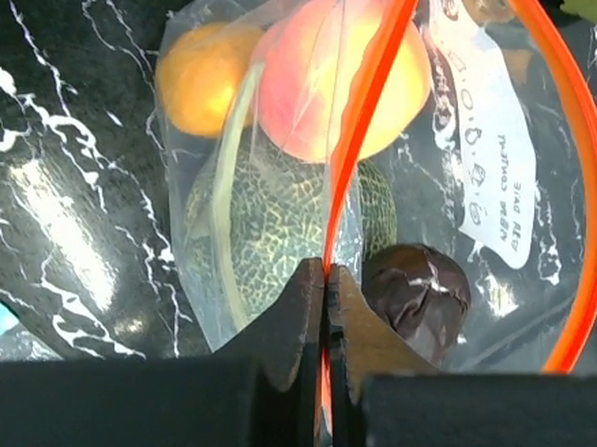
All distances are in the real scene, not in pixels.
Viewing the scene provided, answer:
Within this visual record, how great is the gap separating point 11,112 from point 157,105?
3.19 inches

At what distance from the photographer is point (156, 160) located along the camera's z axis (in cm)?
34.4

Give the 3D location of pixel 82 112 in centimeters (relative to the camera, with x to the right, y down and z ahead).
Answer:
(-12.9, -6.7, 32.5)

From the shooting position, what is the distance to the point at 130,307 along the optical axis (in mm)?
368

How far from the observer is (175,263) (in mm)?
367

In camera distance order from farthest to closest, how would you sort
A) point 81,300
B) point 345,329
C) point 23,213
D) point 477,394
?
1. point 81,300
2. point 23,213
3. point 345,329
4. point 477,394

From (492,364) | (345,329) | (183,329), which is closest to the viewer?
(345,329)

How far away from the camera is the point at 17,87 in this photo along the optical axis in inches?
12.29

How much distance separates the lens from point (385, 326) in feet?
0.320

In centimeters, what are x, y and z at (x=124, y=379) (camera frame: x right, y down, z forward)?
(-1.1, 1.0, 3.6)

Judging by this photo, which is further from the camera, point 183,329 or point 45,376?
point 183,329

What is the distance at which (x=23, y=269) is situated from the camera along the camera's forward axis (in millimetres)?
342

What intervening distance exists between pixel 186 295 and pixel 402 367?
30.9 cm

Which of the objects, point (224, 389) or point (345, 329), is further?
point (345, 329)

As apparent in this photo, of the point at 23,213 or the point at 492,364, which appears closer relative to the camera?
the point at 23,213

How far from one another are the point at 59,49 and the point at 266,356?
0.290 metres

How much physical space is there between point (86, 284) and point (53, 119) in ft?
0.351

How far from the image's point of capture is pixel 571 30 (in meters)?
0.401

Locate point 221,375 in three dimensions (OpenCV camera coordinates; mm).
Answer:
(-5, 11, 38)

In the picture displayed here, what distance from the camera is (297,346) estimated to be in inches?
3.45

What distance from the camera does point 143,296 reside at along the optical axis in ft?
1.209

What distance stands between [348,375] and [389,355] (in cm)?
1.2

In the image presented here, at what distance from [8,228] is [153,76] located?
5.00 inches
